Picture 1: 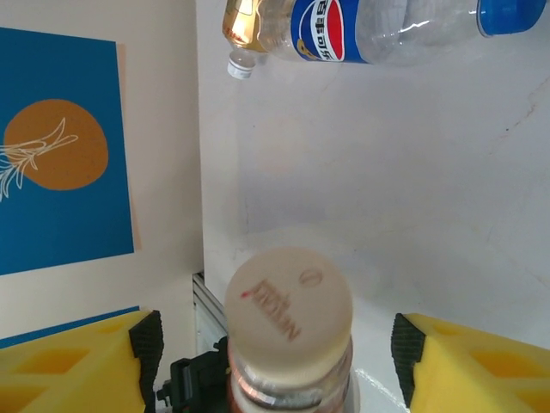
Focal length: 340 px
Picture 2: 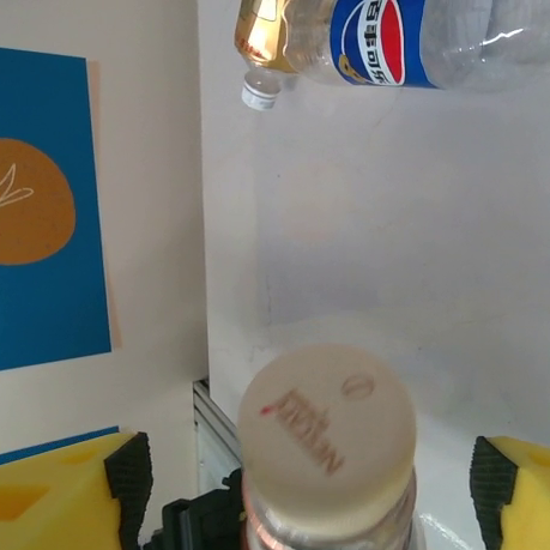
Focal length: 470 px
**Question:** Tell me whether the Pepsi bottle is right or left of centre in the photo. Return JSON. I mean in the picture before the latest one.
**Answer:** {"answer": "right"}

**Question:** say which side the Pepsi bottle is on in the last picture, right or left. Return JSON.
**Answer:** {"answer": "right"}

